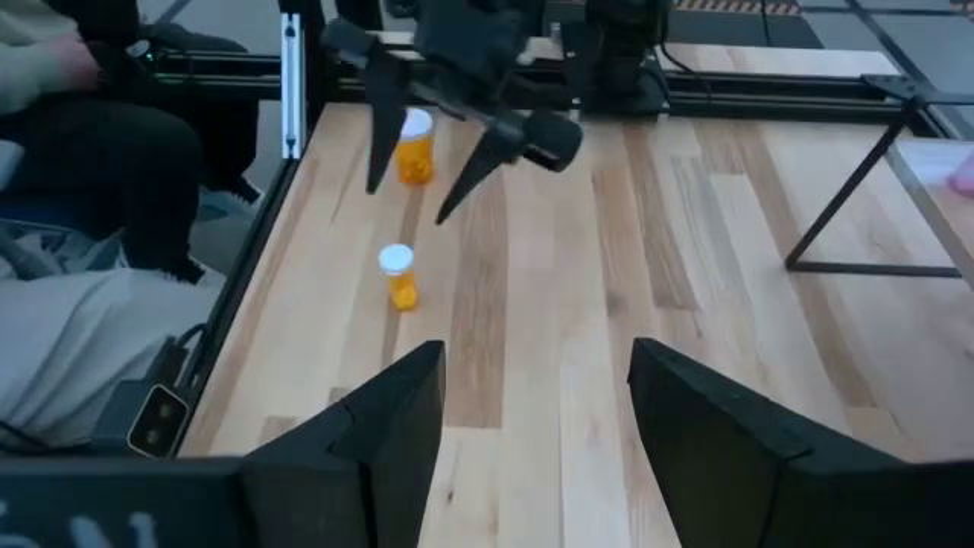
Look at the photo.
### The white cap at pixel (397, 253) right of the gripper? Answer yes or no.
No.

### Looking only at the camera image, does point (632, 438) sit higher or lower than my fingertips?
Lower.

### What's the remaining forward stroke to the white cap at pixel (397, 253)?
274 mm.

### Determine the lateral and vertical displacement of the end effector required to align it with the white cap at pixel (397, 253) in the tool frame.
Left 87 mm and down 64 mm.

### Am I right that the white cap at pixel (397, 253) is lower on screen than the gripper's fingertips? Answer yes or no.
No.

